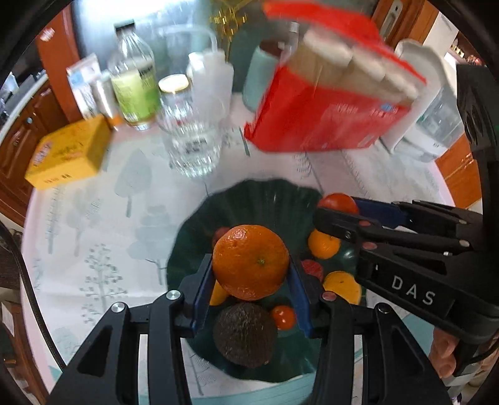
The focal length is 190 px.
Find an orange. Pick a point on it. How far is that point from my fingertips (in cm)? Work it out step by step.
Where the fingertips would meet: at (248, 260), depth: about 13.1 cm
Orange: at (251, 262), depth: about 10.0 cm
Ahead = object depth - fingertip depth = 10.0 - 13.1 = -3.1 cm
Right of the fingertips: about 0.2 cm
Down from the fingertips: about -0.8 cm
Total distance = sqrt(ahead^2 + right^2 + down^2) = sqrt((-3.1)^2 + 0.2^2 + (-0.8)^2) = 3.2 cm
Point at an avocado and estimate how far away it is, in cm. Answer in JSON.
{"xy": [245, 335], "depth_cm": 13.2}
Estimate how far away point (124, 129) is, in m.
0.278
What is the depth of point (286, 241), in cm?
22.9
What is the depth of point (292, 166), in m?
0.288
